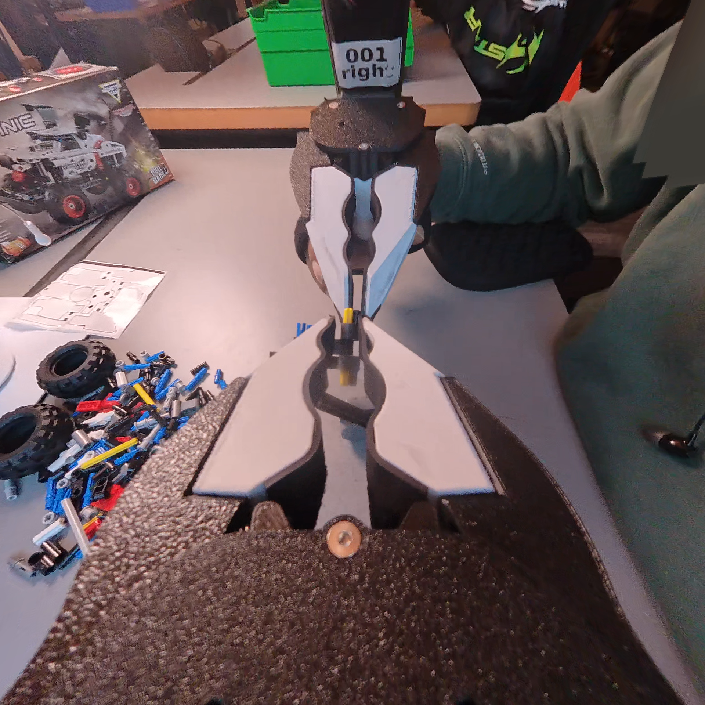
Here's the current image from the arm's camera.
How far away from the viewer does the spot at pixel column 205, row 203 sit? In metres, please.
0.460
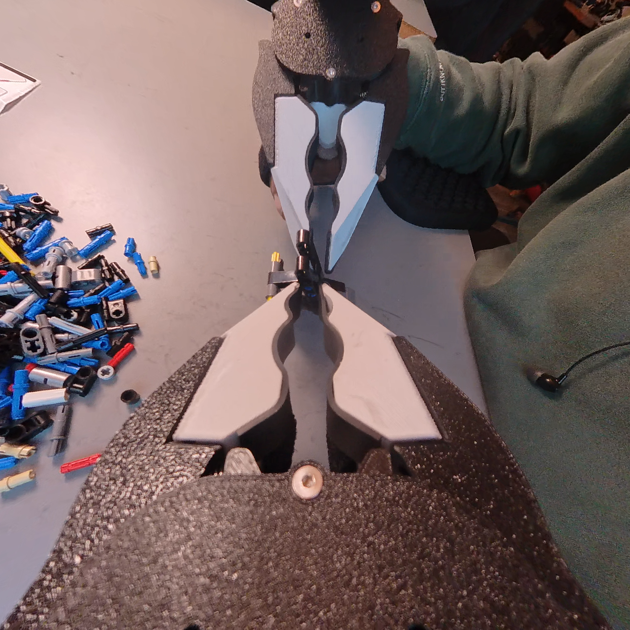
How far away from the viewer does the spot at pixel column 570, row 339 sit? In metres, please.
0.197
